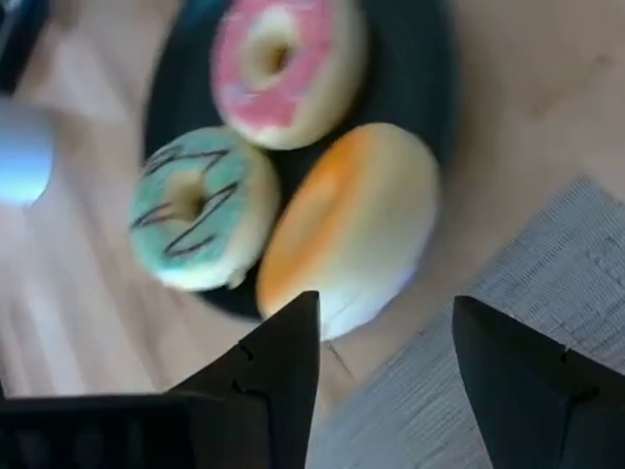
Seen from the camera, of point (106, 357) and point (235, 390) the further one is point (106, 357).
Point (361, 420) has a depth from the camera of 8 in.
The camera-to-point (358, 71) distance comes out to 8 in.
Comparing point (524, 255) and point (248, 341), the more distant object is point (524, 255).
